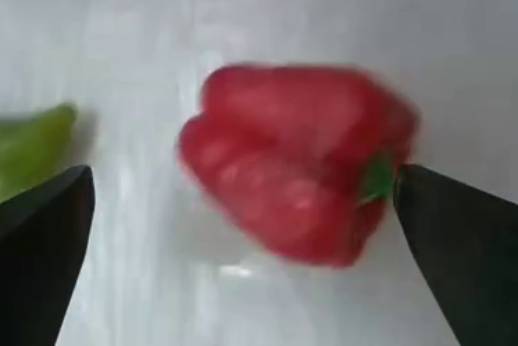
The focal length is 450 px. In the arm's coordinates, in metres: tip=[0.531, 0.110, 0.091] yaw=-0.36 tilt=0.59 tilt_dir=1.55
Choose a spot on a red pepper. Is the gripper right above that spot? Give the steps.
Red pepper: pixel (296, 142)
Going straight down, the gripper lands at: (255, 192)
Offset right in the image ≈ 0.012 m
Offset up in the image ≈ 0.015 m
Image right, in the arm's axes = (cos(yaw), sin(yaw)) = (cos(-0.36), sin(-0.36)) = (0.936, -0.352)
Image up, in the arm's axes = (-sin(yaw), cos(yaw)) = (0.352, 0.936)
Move = offset right × image right + offset up × image up = 0.012 × (0.936, -0.352) + 0.015 × (0.352, 0.936) = (0.017, 0.010) m
Goal = tip + move = (0.531, 0.110) + (0.017, 0.010) = (0.548, 0.120) m
Length of the move = √(0.017² + 0.010²) = 0.01972 m
Lined up (within 0.02 m)? 0.01972 < 0.02, so yes
